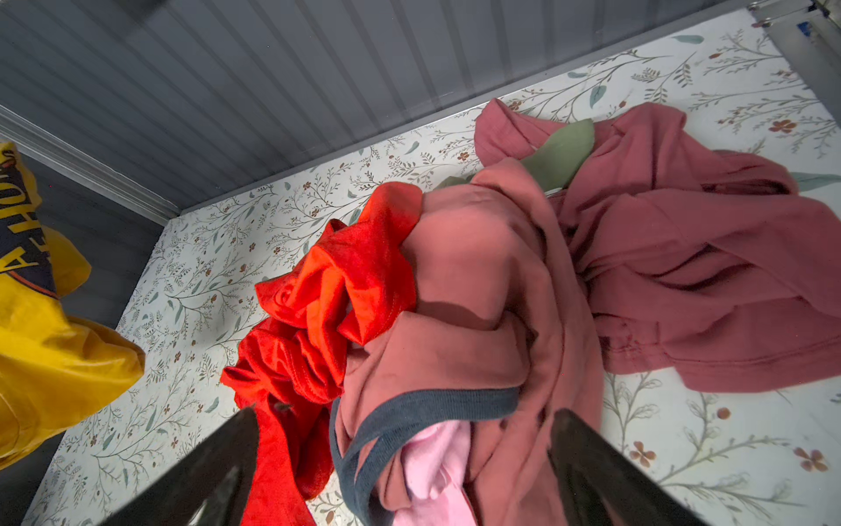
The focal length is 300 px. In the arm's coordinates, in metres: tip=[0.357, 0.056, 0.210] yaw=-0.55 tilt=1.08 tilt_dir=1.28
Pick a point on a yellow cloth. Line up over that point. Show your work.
Yellow cloth: pixel (68, 364)
Spot straight below the gripper: (489, 438)
Error right in the image: about -0.346 m
Error up in the image: about 0.059 m
Image right, in the arm's axes = (cos(yaw), sin(yaw)) = (cos(-0.55), sin(-0.55)) = (0.853, -0.523)
Image up, in the arm's axes = (-sin(yaw), cos(yaw)) = (0.523, 0.853)
Move = error right * image right + error up * image up = -0.346 * (0.853, -0.523) + 0.059 * (0.523, 0.853) = (-0.264, 0.231) m
Target = tip + move = (0.357, 0.056) + (-0.264, 0.231) = (0.093, 0.287) m
Distance to move = sqrt((-0.264)^2 + 0.231^2) = 0.351 m
Lined up to begin with (within 0.02 m)? 0.351 >= 0.02, so no
